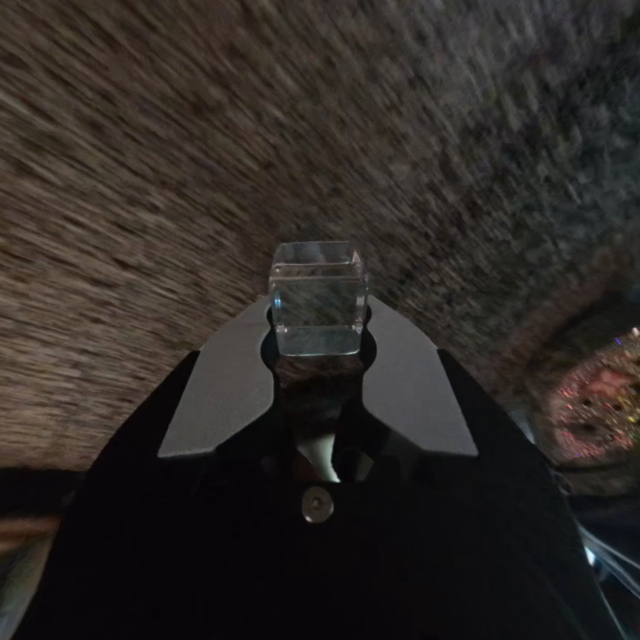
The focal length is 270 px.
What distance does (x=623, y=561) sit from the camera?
9.59 inches

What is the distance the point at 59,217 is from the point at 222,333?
0.08 metres

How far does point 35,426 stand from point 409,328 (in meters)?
0.21

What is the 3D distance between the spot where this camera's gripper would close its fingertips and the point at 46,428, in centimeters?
17.3

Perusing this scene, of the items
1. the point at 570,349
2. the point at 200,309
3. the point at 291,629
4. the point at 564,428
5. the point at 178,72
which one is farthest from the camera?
the point at 564,428

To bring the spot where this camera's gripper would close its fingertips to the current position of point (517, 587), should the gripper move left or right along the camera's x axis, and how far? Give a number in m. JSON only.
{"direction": "right", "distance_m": 0.030}

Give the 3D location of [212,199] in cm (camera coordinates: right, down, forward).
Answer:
(-4.6, -5.1, 11.4)

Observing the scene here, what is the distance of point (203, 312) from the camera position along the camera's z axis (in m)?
0.14

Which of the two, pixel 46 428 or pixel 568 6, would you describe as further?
pixel 46 428

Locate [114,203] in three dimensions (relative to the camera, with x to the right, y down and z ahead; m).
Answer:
(-0.081, -0.046, 0.106)

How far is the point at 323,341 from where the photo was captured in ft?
0.36

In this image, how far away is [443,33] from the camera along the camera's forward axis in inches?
4.03

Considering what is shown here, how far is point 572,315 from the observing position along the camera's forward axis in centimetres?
23.1

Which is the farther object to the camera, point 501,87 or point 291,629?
point 501,87

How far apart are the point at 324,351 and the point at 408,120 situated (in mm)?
106

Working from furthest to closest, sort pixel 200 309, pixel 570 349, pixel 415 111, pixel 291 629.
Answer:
1. pixel 570 349
2. pixel 200 309
3. pixel 415 111
4. pixel 291 629

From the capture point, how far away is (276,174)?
115 mm

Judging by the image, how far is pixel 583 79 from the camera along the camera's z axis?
0.409 ft

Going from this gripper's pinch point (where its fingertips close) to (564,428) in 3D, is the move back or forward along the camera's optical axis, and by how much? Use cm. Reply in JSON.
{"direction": "forward", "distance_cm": 11.0}

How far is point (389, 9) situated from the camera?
0.311 feet

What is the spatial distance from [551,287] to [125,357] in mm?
289

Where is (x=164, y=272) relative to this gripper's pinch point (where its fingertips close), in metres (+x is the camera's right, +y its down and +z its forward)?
(-0.072, -0.013, -0.018)

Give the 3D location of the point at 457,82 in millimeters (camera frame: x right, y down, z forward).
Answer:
(58, -100, 113)

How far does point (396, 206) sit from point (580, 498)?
13.72 inches

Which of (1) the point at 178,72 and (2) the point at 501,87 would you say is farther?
(2) the point at 501,87

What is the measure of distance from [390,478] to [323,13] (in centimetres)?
14.2

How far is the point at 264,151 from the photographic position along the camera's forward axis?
10.9cm
